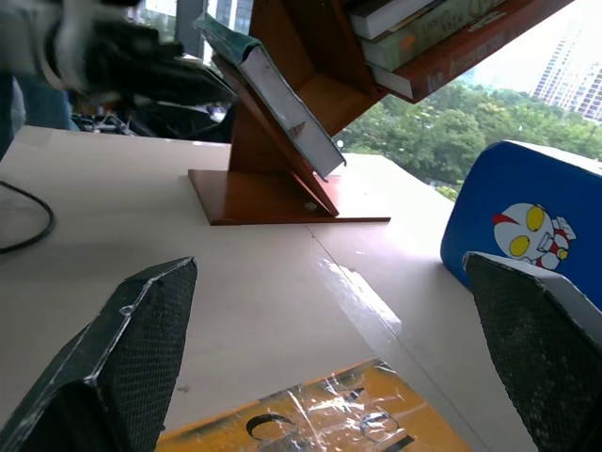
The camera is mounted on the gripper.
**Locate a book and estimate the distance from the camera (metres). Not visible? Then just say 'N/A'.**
[272, 88], 0.358 metres

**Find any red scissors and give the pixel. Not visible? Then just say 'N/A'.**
N/A

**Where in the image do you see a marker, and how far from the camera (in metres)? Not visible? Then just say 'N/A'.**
N/A

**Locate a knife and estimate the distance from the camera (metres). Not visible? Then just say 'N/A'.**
N/A

